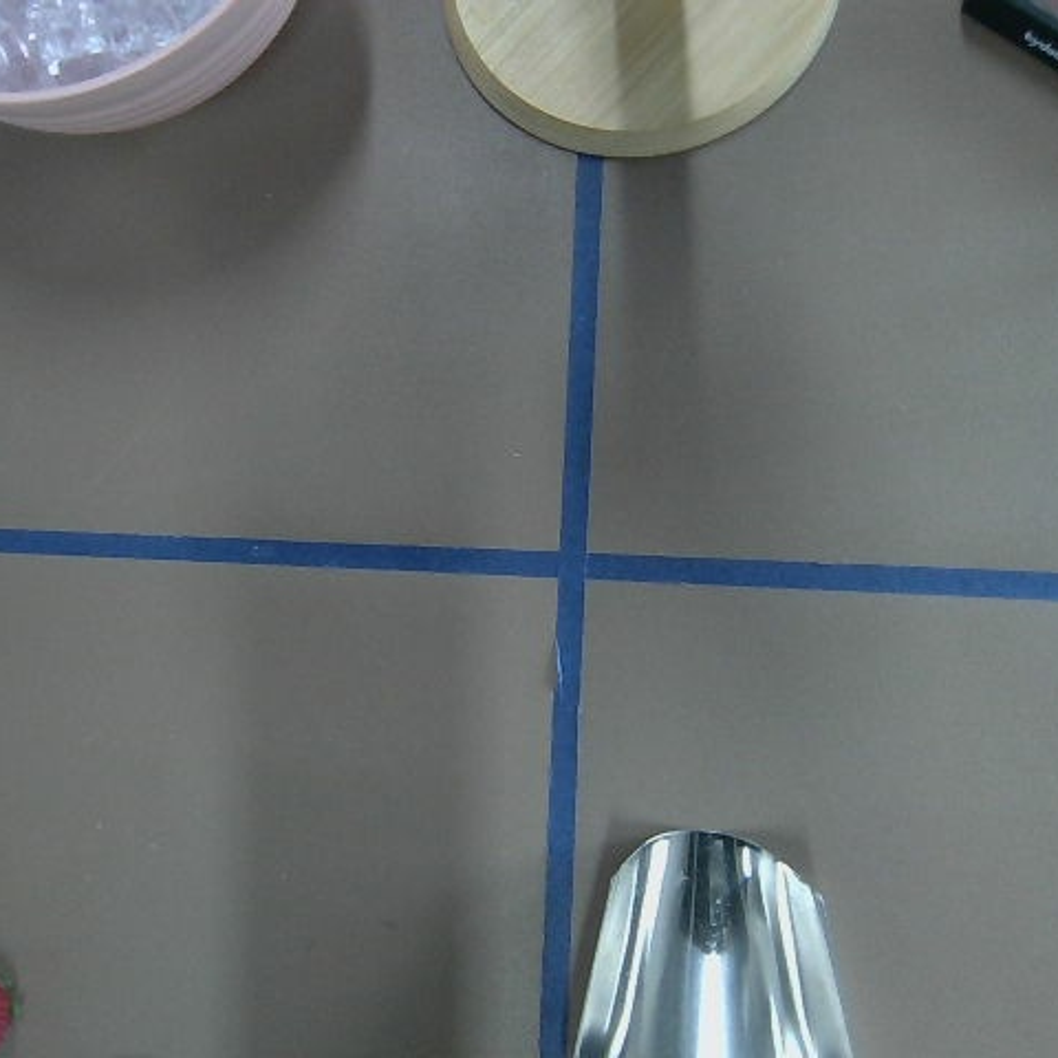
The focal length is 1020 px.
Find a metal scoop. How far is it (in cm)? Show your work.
Pixel: (713, 968)
Edge pixels: (598, 944), (827, 944)
Size in pixels = 827 − 598 = 229 px
Actual size ≈ 7.8 cm
Depth = focal length × actual size / size in pixels = 1020 × 7.8 / 229 = 34.7 cm
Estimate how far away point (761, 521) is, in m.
0.38
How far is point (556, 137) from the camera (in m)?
0.39
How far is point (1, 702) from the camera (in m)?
0.41
